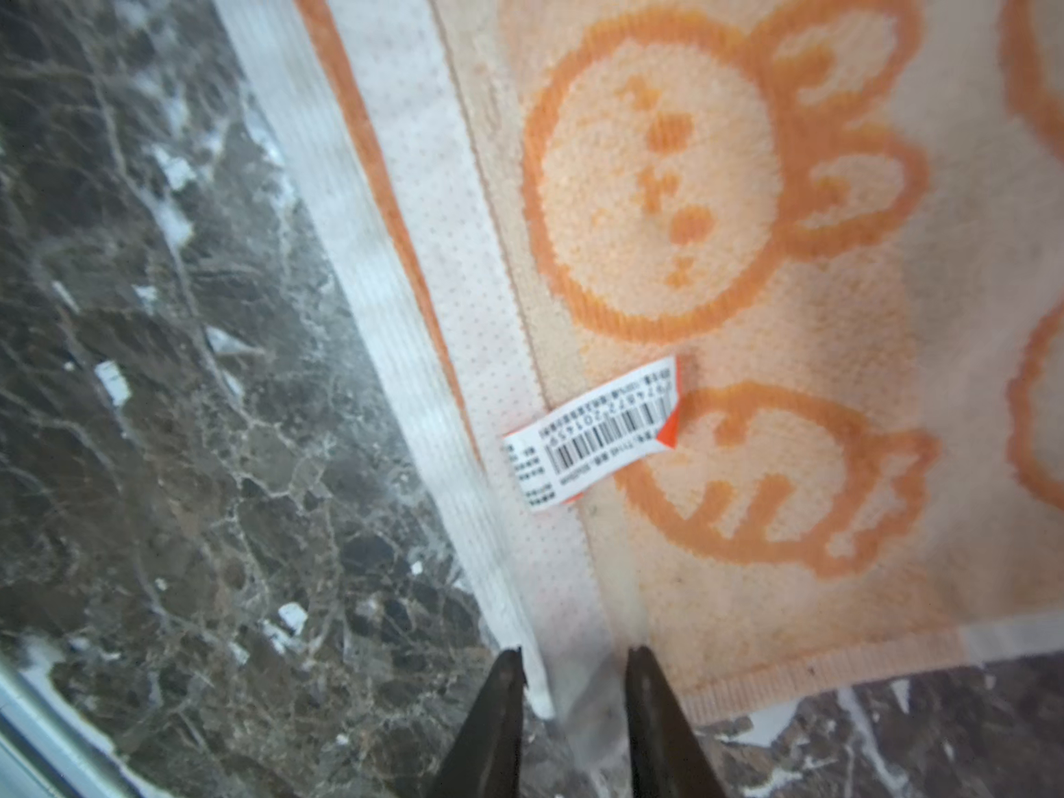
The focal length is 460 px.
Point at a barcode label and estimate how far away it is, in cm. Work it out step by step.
Location: (595, 433)
Edge pixels: (515, 478), (679, 393)
Size in pixels = sqrt((679 - 515)**2 + (478 - 393)**2) = 185 px
Physical size ~ 3.7 cm
Distance = focal length * physical size / size in pixels = 460 * 3.7 / 185 = 9.2 cm
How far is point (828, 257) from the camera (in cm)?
8.3
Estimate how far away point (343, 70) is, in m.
0.082
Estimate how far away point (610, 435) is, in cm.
9.3
